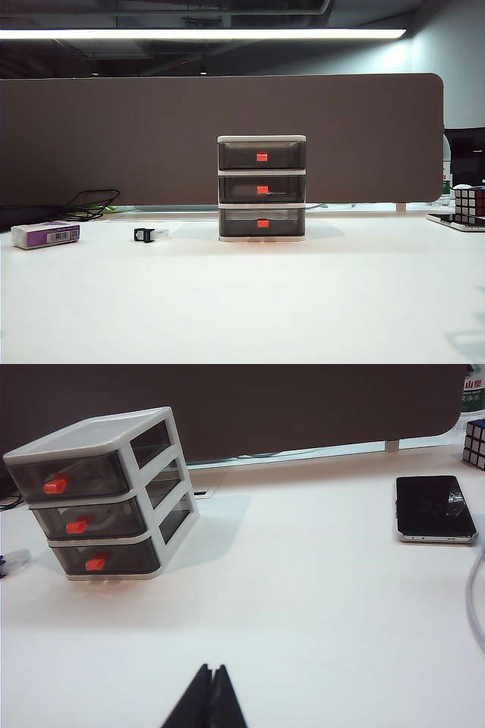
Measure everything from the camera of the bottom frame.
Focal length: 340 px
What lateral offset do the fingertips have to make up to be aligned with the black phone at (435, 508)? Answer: Just about 224 millimetres to the right.
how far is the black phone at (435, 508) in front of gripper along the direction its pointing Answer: 313 millimetres in the pointing direction.
